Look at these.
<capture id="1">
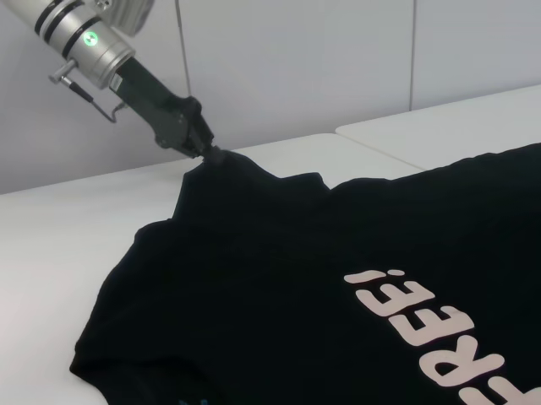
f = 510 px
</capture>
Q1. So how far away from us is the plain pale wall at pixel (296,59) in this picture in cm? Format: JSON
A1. {"estimate_cm": 84.7}

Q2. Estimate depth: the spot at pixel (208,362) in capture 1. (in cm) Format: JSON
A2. {"estimate_cm": 33.8}

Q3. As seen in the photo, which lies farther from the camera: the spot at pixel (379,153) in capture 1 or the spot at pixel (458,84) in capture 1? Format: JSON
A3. {"estimate": "spot at pixel (458,84) in capture 1"}

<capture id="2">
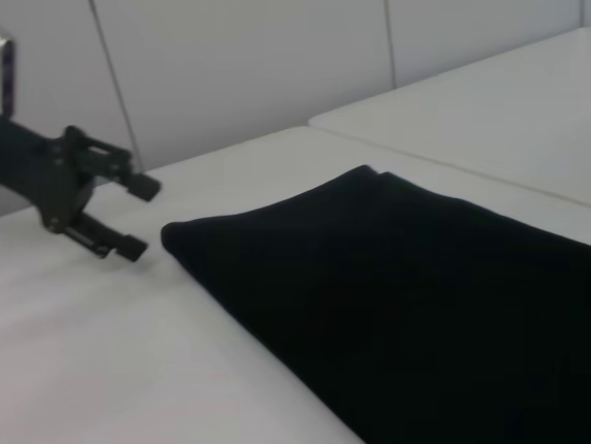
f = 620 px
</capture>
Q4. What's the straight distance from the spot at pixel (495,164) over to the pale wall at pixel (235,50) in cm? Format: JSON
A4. {"estimate_cm": 40.3}

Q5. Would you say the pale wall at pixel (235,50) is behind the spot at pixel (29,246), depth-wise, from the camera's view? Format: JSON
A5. {"estimate": true}

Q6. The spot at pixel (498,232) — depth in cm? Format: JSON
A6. {"estimate_cm": 46.2}

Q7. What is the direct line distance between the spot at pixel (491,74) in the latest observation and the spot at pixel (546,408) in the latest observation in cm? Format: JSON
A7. {"estimate_cm": 71.5}

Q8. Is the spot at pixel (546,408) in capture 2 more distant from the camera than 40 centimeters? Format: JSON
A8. {"estimate": false}

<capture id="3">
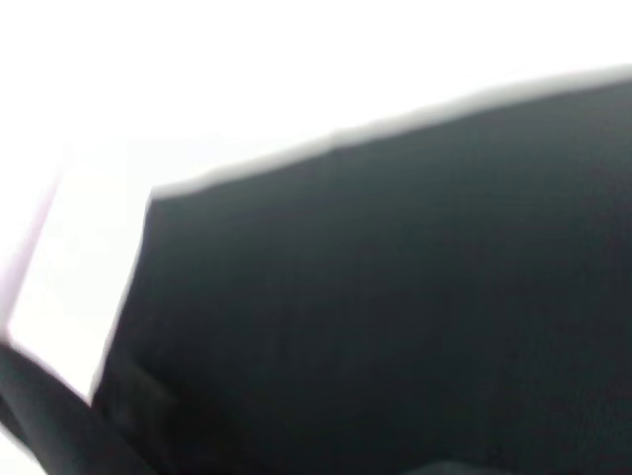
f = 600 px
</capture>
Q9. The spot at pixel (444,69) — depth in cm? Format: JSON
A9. {"estimate_cm": 42.7}

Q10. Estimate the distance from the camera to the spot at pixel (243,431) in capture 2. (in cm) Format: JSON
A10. {"estimate_cm": 32.3}

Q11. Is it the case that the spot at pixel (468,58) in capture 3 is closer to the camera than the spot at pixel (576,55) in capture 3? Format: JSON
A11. {"estimate": false}

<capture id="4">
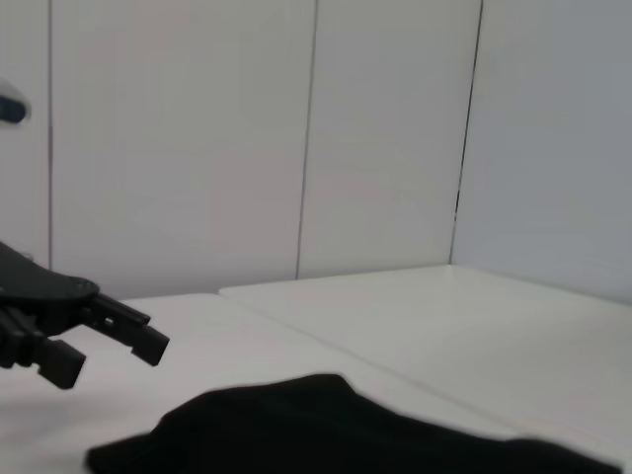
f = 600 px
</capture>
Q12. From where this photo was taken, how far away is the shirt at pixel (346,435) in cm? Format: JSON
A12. {"estimate_cm": 46.7}

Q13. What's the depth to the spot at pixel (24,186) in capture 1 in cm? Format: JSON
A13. {"estimate_cm": 76.6}

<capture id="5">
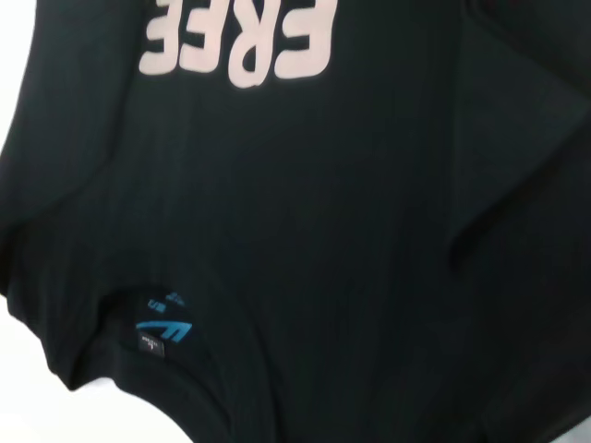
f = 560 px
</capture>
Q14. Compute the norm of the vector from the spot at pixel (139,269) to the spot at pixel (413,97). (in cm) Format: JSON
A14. {"estimate_cm": 19.3}

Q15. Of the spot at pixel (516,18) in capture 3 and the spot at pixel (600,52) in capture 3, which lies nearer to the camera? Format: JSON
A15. {"estimate": "spot at pixel (600,52) in capture 3"}

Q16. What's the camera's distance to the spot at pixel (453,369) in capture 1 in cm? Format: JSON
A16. {"estimate_cm": 31.8}

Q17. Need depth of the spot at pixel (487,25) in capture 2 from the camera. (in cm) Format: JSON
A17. {"estimate_cm": 100.7}

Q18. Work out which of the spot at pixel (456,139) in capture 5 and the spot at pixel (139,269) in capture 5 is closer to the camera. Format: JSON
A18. {"estimate": "spot at pixel (456,139) in capture 5"}

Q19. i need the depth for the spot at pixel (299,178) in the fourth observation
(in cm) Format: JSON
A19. {"estimate_cm": 102.4}

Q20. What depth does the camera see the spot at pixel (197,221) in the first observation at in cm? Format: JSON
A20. {"estimate_cm": 51.9}

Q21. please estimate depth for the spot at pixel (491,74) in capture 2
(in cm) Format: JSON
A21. {"estimate_cm": 91.9}

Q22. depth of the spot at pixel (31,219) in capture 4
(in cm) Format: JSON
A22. {"estimate_cm": 79.6}

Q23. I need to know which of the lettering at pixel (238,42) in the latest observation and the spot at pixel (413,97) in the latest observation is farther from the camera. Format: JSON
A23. {"estimate": "lettering at pixel (238,42) in the latest observation"}

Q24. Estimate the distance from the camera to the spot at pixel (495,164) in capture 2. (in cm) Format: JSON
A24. {"estimate_cm": 59.5}

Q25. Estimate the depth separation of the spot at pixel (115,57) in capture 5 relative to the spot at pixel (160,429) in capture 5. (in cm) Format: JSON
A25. {"estimate_cm": 5.0}

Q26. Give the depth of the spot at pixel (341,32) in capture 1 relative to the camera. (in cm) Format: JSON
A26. {"estimate_cm": 85.5}

